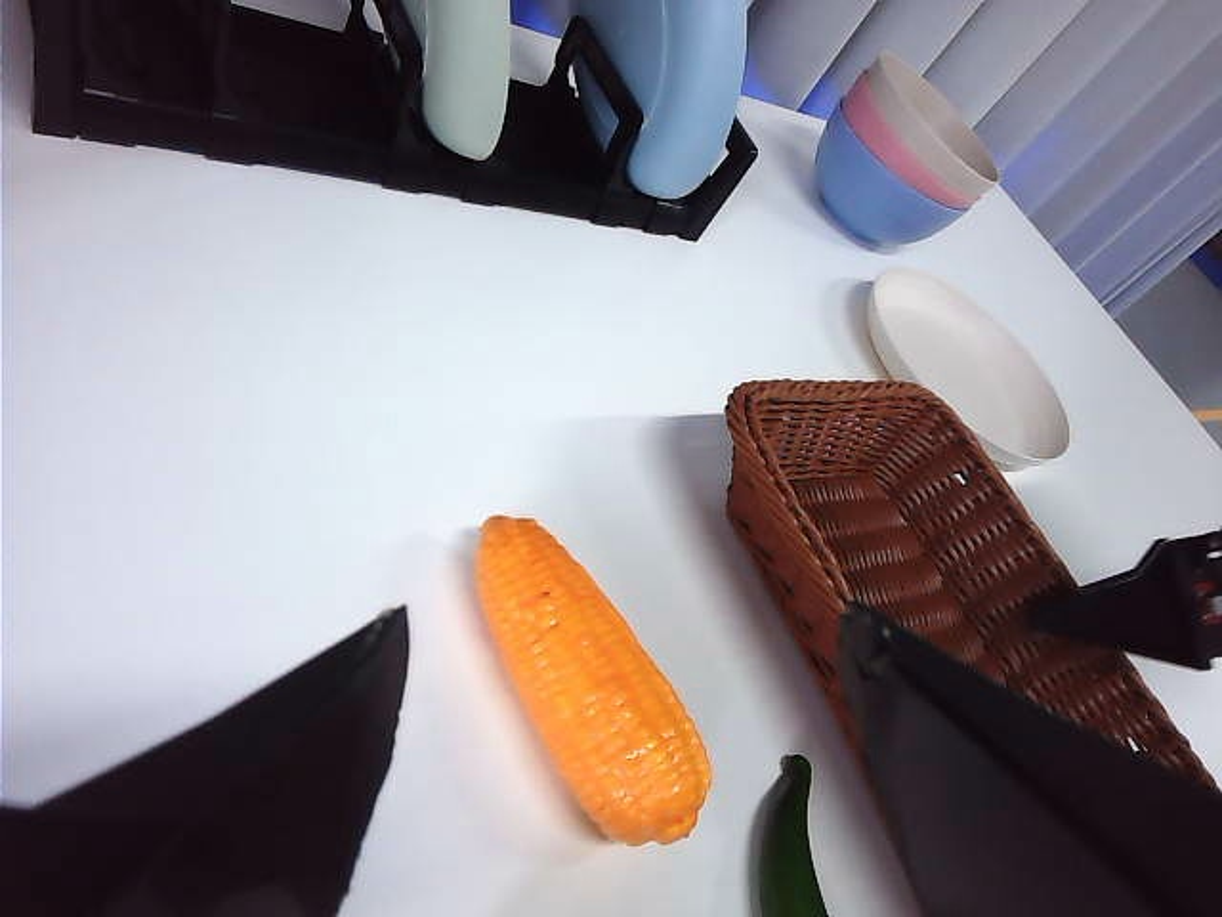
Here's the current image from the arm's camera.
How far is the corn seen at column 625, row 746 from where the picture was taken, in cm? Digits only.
29.5
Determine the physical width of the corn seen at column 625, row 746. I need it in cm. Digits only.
4.6
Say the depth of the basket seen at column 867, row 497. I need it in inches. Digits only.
20.8
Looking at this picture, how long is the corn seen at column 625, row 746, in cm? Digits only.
13.6
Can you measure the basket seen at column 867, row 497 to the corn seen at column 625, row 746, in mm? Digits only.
285
